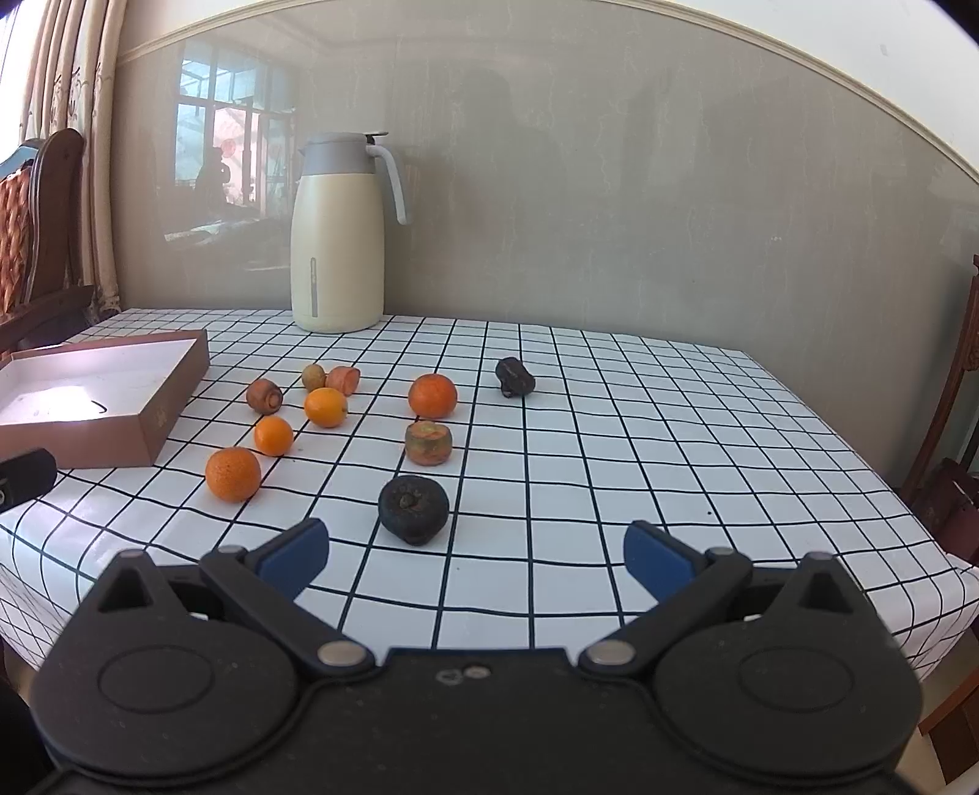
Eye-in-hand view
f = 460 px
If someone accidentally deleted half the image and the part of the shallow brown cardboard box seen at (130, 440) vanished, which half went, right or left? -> left
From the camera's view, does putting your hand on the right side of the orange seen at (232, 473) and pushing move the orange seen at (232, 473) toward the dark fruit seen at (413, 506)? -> no
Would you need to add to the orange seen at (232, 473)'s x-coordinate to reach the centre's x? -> yes
